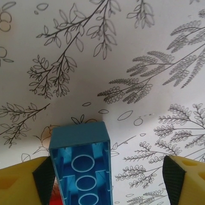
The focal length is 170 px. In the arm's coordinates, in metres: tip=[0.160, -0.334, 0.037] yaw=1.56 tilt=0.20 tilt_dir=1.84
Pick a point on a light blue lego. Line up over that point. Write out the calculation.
Light blue lego: at (80, 164)
Where the gripper would land: (108, 162)
Offset right in the image: about -0.015 m
Offset up in the image: about -0.002 m
Image right, in the arm's axes = (cos(yaw), sin(yaw)) = (cos(1.56), sin(1.56)) = (0.011, 1.000)
Image up, in the arm's axes = (-sin(yaw), cos(yaw)) = (-1.000, 0.011)
Move = offset right * image right + offset up * image up = -0.015 * (0.011, 1.000) + (-0.002) * (-1.000, 0.011) = (0.002, -0.015) m
Goal = tip + move = (0.160, -0.334) + (0.002, -0.015) = (0.162, -0.349) m
Length of the move = sqrt(0.002^2 + (-0.015)^2) = 0.015 m
Lined up to begin with (within 0.02 m)? 0.015 < 0.02, so yes
